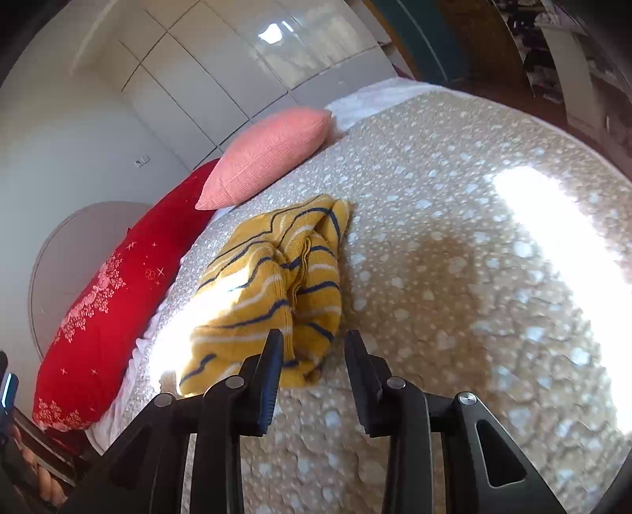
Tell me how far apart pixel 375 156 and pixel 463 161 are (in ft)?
0.539

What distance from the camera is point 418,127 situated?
339 millimetres

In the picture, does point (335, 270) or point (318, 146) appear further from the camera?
point (318, 146)

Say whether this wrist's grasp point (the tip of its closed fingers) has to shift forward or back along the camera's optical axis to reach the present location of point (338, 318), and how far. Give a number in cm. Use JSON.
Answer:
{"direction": "forward", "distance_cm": 4.6}

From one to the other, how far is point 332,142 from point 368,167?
0.256 meters

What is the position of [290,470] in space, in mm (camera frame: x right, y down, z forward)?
(-16, 145, 133)

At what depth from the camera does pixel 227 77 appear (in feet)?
4.743

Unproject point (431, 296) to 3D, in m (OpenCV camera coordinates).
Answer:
(0.089, 0.018, 0.165)

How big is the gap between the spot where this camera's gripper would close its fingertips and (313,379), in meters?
0.054

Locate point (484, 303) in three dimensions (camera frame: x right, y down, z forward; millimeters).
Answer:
(117, 21, 134)

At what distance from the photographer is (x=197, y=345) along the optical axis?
175 mm

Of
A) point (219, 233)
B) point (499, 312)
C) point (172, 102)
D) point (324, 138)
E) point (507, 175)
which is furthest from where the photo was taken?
point (172, 102)

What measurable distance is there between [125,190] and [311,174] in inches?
70.48

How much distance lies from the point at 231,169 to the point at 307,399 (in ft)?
1.796

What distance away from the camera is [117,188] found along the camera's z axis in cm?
133.1

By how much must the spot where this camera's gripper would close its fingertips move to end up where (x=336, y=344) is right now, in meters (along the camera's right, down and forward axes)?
(0.019, 0.021, 0.060)

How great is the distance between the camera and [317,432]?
146 millimetres

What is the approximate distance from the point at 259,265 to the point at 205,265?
0.388m

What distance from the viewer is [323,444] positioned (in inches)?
5.41

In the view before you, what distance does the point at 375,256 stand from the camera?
226 millimetres

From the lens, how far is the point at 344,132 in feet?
1.811

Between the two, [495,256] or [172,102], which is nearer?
[495,256]

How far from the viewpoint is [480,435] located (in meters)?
0.049

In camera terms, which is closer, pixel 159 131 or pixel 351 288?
pixel 351 288

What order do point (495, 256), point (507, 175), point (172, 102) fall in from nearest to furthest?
point (495, 256) < point (507, 175) < point (172, 102)

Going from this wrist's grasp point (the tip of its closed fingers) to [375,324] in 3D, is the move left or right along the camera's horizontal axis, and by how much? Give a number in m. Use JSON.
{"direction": "right", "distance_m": 0.048}

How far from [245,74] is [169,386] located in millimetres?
2145
